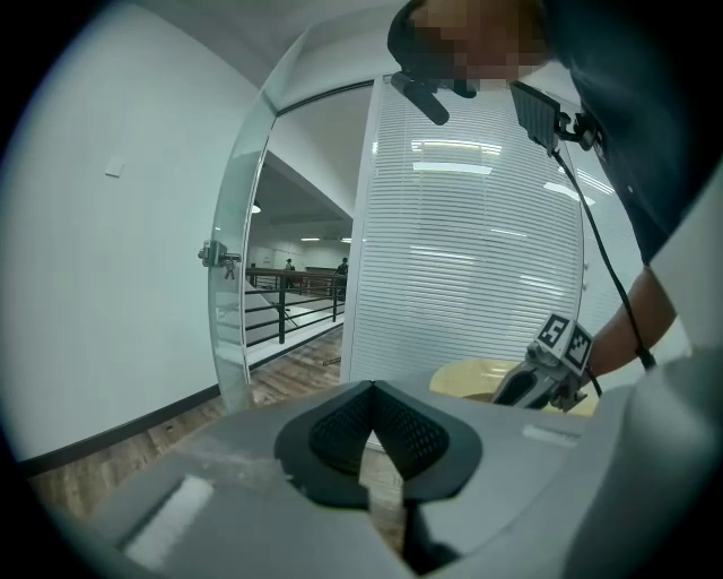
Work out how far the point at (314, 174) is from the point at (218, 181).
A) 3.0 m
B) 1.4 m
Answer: B) 1.4 m
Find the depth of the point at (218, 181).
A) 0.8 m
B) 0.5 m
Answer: A) 0.8 m
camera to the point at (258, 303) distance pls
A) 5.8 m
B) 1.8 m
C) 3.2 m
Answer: B) 1.8 m
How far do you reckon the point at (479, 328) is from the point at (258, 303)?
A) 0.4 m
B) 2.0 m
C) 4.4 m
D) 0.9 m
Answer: B) 2.0 m
